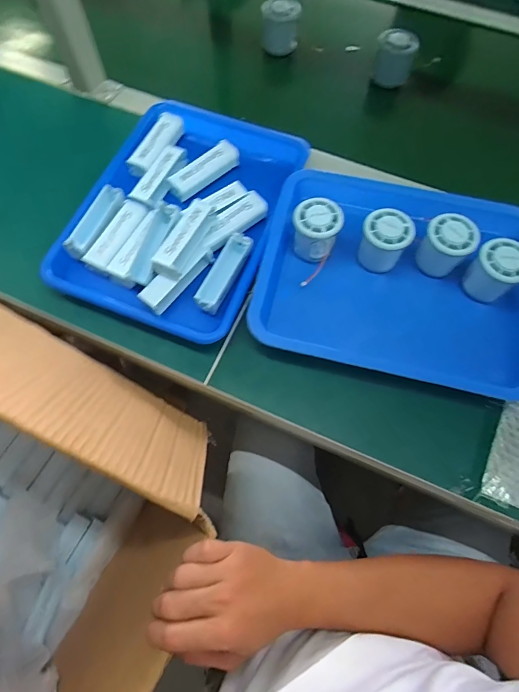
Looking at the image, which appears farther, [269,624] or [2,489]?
[2,489]

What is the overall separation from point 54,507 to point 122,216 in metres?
0.452

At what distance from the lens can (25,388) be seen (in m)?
0.348

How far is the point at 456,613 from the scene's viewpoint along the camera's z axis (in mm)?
367

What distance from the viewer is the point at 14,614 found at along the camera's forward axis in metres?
0.540

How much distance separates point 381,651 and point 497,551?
30.3cm

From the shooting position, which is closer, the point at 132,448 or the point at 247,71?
the point at 132,448

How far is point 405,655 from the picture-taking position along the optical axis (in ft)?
1.134

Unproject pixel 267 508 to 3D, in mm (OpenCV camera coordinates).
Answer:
(12, 224, 554)

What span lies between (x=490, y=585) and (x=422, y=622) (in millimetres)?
73

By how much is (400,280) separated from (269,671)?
444mm

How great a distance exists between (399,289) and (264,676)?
441 millimetres

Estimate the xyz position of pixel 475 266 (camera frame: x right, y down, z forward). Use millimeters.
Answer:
(249, -91, 464)

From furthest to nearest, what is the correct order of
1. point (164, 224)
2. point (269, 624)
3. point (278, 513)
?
point (278, 513), point (164, 224), point (269, 624)

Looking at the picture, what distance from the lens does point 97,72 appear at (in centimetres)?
62.4

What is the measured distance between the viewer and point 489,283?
1.508 ft

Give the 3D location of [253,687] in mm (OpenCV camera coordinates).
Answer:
(-5, 287, 339)

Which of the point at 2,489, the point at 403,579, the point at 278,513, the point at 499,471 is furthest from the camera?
the point at 2,489

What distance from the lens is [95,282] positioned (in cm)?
50.5

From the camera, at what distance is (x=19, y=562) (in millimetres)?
552

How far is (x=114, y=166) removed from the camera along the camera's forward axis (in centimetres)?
56.4

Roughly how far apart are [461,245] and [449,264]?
0.024 meters

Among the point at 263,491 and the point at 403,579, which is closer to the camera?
the point at 403,579
